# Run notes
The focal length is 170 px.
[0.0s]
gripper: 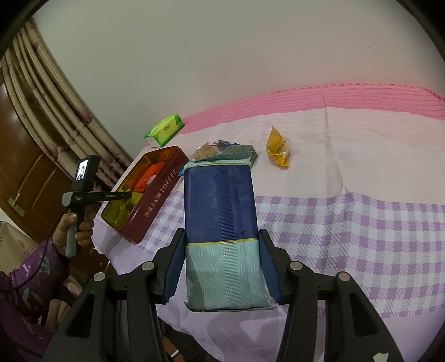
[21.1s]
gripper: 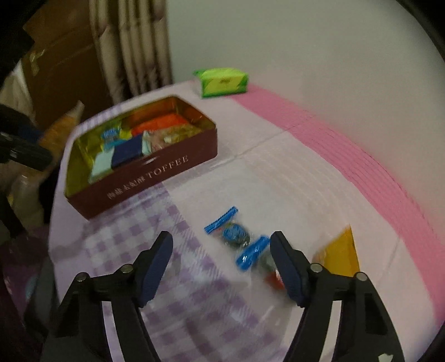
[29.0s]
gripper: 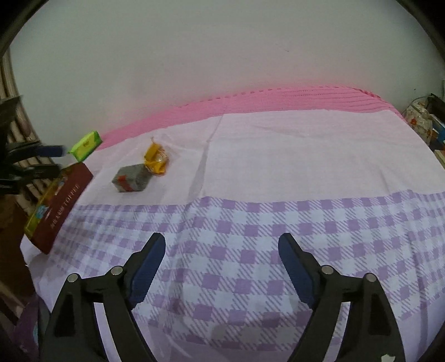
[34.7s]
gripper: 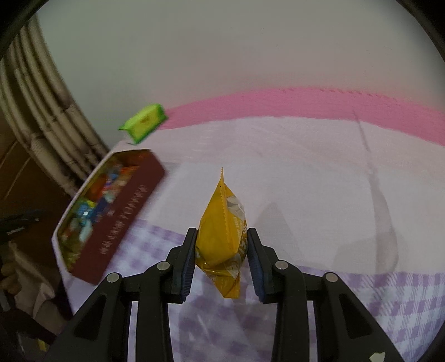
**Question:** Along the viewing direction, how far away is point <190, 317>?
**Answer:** The camera depth at point <190, 317> is 125 millimeters.

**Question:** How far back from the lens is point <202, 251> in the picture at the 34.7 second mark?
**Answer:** The distance between the camera and point <202, 251> in the picture at the 34.7 second mark comes out to 98 millimeters.

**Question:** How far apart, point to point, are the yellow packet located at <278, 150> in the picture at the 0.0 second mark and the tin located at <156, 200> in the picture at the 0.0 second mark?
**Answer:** The vector from the yellow packet located at <278, 150> in the picture at the 0.0 second mark to the tin located at <156, 200> in the picture at the 0.0 second mark has a length of 252 millimeters.

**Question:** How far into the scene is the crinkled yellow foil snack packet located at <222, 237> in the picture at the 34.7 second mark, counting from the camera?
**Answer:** In camera coordinates, the crinkled yellow foil snack packet located at <222, 237> in the picture at the 34.7 second mark has a depth of 93 millimeters.

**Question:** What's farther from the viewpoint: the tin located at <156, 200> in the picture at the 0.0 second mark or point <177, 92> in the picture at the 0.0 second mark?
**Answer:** For the tin located at <156, 200> in the picture at the 0.0 second mark versus point <177, 92> in the picture at the 0.0 second mark, the deeper object is point <177, 92> in the picture at the 0.0 second mark.

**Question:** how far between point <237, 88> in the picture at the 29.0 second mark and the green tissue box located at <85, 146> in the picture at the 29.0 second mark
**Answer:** Measured in 3D, the distance from point <237, 88> in the picture at the 29.0 second mark to the green tissue box located at <85, 146> in the picture at the 29.0 second mark is 567 millimeters.

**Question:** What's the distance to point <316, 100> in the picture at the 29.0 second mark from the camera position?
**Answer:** The distance between the lens and point <316, 100> in the picture at the 29.0 second mark is 330 millimeters.

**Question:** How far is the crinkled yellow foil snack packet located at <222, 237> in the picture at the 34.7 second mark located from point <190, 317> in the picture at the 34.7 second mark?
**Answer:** The straight-line distance between the crinkled yellow foil snack packet located at <222, 237> in the picture at the 34.7 second mark and point <190, 317> in the picture at the 34.7 second mark is 101 millimeters.

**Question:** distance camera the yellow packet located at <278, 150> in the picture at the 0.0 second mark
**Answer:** Relative to the camera, the yellow packet located at <278, 150> in the picture at the 0.0 second mark sits at a depth of 256 millimeters.

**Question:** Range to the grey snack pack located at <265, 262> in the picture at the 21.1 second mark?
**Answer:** The photo places the grey snack pack located at <265, 262> in the picture at the 21.1 second mark at a depth of 157 millimeters.

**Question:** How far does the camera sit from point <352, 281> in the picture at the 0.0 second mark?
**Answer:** The z-distance from the camera to point <352, 281> in the picture at the 0.0 second mark is 55 millimeters.

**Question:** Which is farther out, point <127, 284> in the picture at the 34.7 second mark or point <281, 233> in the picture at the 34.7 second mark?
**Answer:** When point <127, 284> in the picture at the 34.7 second mark and point <281, 233> in the picture at the 34.7 second mark are compared by camera distance, the farther is point <281, 233> in the picture at the 34.7 second mark.

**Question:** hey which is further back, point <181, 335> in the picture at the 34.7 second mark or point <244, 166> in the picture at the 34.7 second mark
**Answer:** Between point <181, 335> in the picture at the 34.7 second mark and point <244, 166> in the picture at the 34.7 second mark, the object deeper in the scene is point <244, 166> in the picture at the 34.7 second mark.

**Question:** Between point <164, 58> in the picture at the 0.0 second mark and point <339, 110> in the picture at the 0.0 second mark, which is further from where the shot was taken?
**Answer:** For point <339, 110> in the picture at the 0.0 second mark versus point <164, 58> in the picture at the 0.0 second mark, the deeper object is point <164, 58> in the picture at the 0.0 second mark.

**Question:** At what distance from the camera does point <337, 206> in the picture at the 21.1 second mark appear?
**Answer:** Judging by eye, point <337, 206> in the picture at the 21.1 second mark is 207 millimeters from the camera.

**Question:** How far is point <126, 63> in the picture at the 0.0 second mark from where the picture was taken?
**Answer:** From the lens, point <126, 63> in the picture at the 0.0 second mark is about 508 millimeters away.

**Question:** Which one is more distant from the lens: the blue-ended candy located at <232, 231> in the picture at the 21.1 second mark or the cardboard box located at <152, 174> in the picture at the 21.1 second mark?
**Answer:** Between the blue-ended candy located at <232, 231> in the picture at the 21.1 second mark and the cardboard box located at <152, 174> in the picture at the 21.1 second mark, the one lying at greater depth is the cardboard box.

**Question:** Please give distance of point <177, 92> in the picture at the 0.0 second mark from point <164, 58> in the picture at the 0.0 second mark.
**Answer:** The distance from point <177, 92> in the picture at the 0.0 second mark to point <164, 58> in the picture at the 0.0 second mark is 159 millimeters.

